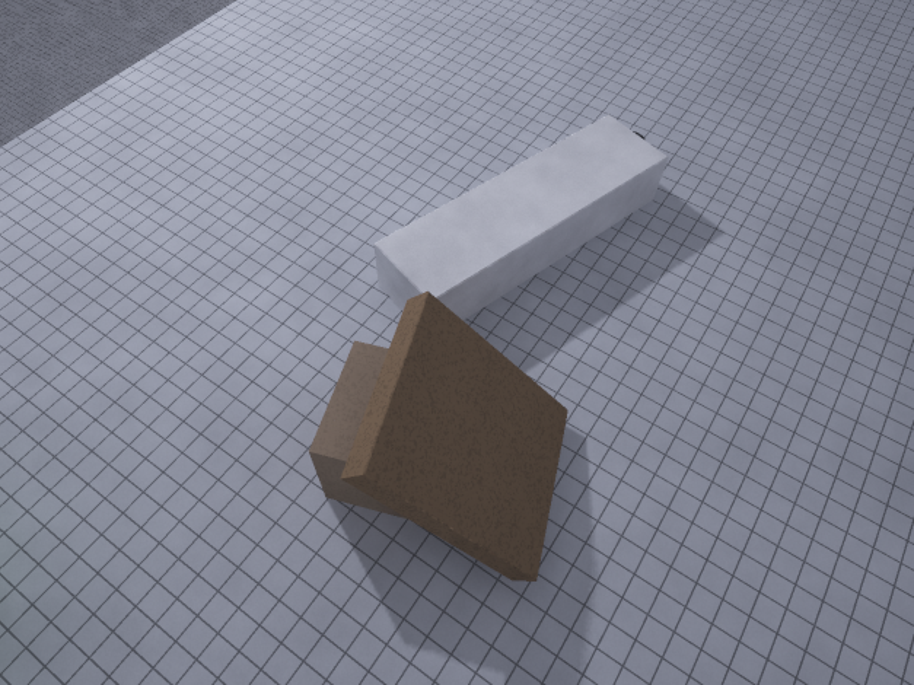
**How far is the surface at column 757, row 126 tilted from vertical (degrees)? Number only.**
90

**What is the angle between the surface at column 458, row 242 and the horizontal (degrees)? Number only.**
0

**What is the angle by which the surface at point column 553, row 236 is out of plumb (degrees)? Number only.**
1

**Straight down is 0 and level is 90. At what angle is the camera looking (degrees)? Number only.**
33

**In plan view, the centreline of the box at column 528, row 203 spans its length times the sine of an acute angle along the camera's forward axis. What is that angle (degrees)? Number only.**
38

